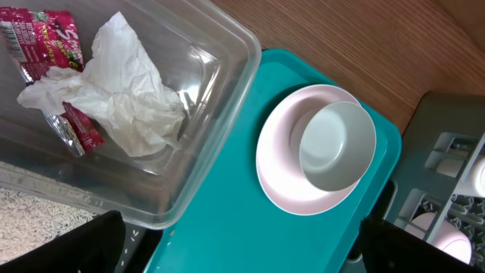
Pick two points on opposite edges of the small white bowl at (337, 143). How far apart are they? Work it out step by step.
True size ≈ 12.6 cm
Edges: (316, 187), (358, 104)
Size in pixels = √((358 − 316)² + (187 − 104)²) = 93 px
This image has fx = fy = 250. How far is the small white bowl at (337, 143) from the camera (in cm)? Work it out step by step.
Distance from the camera = focal length × true size / size in pixels = 250 × 12.6 / 93 = 33.9 cm
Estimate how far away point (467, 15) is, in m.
0.398
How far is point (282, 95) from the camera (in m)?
0.333
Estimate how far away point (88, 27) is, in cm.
24.9
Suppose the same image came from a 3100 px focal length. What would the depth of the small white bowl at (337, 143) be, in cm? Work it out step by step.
Distance from the camera = focal length × true size / size in pixels = 3100 × 12.6 / 93 = 420.0 cm
